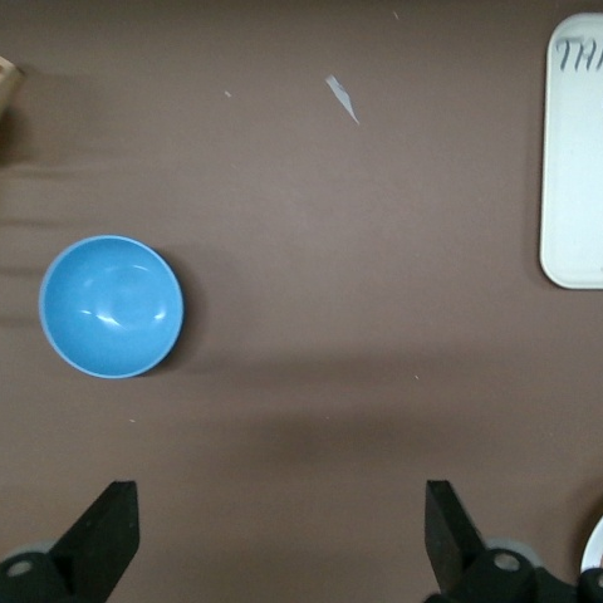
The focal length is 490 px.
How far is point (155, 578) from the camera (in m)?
0.52
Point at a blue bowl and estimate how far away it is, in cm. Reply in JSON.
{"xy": [111, 295], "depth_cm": 49.2}
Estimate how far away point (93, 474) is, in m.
0.52
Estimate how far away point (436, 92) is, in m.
0.48
